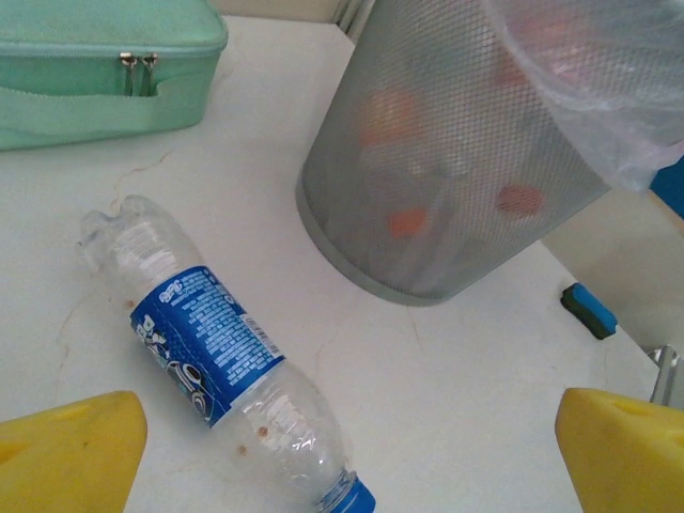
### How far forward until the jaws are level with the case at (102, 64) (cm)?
Looks like 24.4 centimetres.

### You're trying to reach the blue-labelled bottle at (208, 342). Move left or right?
Left, no doubt.

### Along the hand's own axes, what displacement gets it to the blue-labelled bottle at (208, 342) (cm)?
It's 7.4 centimetres to the left, 6.6 centimetres down and 11.2 centimetres forward in the gripper's frame.

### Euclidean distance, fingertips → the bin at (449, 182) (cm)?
The bin at (449, 182) is 20.9 centimetres away.

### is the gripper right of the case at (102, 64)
yes

